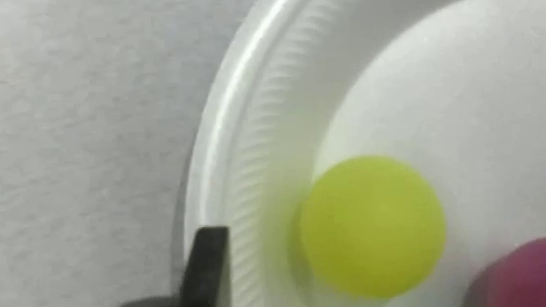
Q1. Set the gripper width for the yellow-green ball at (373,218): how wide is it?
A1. Roughly 3.8 cm.

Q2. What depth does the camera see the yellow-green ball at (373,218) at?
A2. Roughly 18.7 cm.

